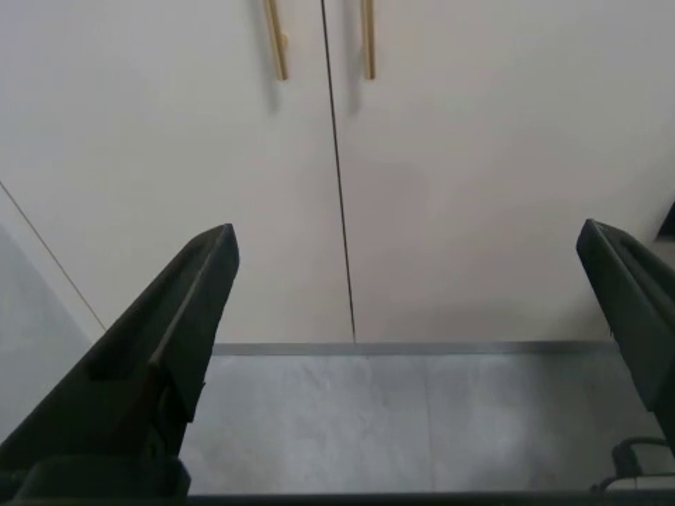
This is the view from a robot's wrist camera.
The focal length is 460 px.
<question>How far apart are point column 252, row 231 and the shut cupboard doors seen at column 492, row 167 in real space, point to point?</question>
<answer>Roughly 27.8 cm.</answer>
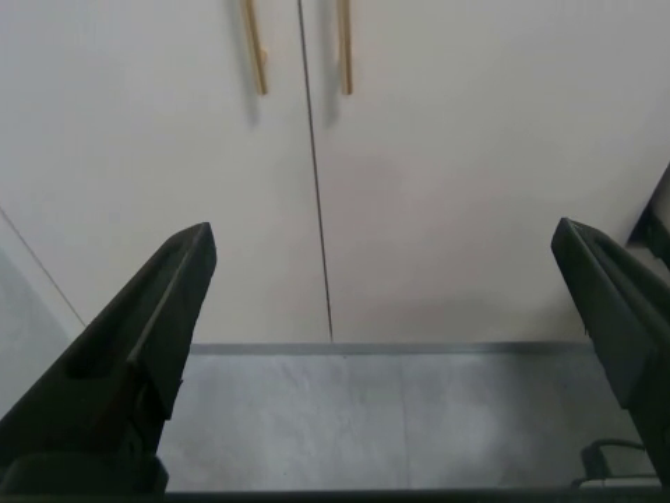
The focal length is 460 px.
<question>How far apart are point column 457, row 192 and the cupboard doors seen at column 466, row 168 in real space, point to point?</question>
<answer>Roughly 3.1 cm.</answer>
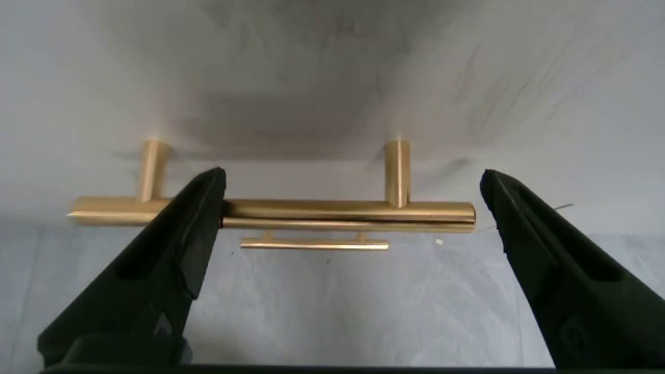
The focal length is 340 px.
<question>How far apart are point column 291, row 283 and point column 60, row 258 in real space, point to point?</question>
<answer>Roughly 35.1 cm.</answer>
